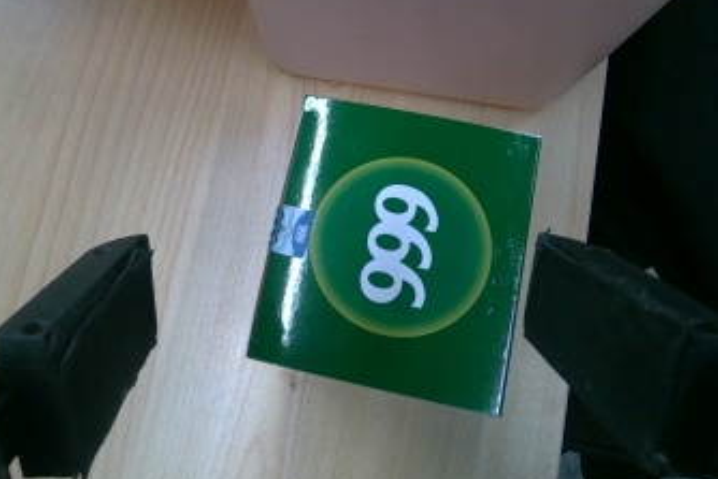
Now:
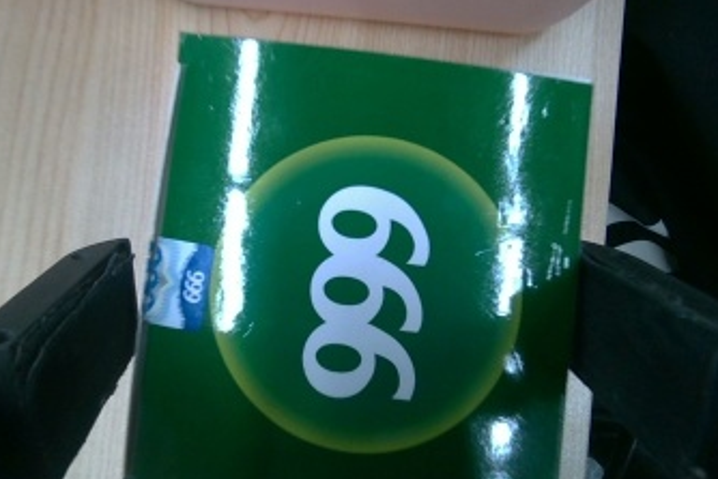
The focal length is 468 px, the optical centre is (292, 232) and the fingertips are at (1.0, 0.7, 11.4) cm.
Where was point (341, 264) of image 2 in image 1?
[386, 227]
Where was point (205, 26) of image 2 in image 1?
[299, 89]
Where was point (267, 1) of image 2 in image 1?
[344, 76]
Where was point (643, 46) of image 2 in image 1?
[622, 124]
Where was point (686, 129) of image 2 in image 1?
[657, 189]
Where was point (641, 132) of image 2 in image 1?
[623, 189]
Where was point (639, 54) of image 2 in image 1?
[619, 130]
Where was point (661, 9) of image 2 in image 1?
[633, 100]
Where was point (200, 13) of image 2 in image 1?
[296, 81]
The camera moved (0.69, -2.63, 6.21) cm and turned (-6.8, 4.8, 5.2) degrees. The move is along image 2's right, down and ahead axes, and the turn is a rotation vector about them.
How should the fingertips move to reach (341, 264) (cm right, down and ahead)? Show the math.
Same point in image 1: (386, 227)
Lens distortion: small
Without the rotation = (386, 227) rotated by (6.8, -4.8, -5.2) degrees = (343, 165)
Shift in y = 165 - 264 = -99 px
Pixels from centre = 165 - 232 = -67 px
Depth = (focal length * move down - pixels from centre * move ahead) / shift = (468 * (-2.63) - (-67) * 6.21) / (-99) = (-1230.84 - (-416.07)) / (-99) = -814.77 / (-99) = 8.2 cm
Right of the camera = (x - centre x) * depth / focal length = (341 - 292) * 8.2 / 468 = 0.9 cm
Down from the camera = (y - centre y) * depth / focal length = (264 - 232) * 8.2 / 468 = 0.6 cm
Offset = (right, down, depth) - fingertips = (0.9, 0.6, 8.2) - (1.0, 0.7, 11.4) = (-0.1, -0.1, -3.2) cm
Between the fingers? maybe
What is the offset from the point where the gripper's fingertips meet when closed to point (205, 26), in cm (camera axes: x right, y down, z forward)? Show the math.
Same point in image 1: (299, 89)
Lens distortion: small
Without the rotation = (299, 89) rotated by (6.8, -4.8, -5.2) degrees = (243, 27)
Shift in x = 243 - 205 = 38 px
Pixels from centre = 243 - 292 = -49 px
Depth = (focal length * move right - pixels from centre * move ahead) / shift = (468 * 0.69 - (-49) * 6.21) / 38 = (322.92 - (-304.29)) / 38 = 627.21 / 38 = 16.5 cm
Right of the camera = (x - centre x) * depth / focal length = (205 - 292) * 16.5 / 468 = -3.1 cm
Down from the camera = (y - centre y) * depth / focal length = (26 - 232) * 16.5 / 468 = -7.3 cm
Offset = (right, down, depth) - fingertips = (-3.1, -7.3, 16.5) - (1.0, 0.7, 11.4) = (-4.1, -8.0, 5.1) cm
Between the fingers? no
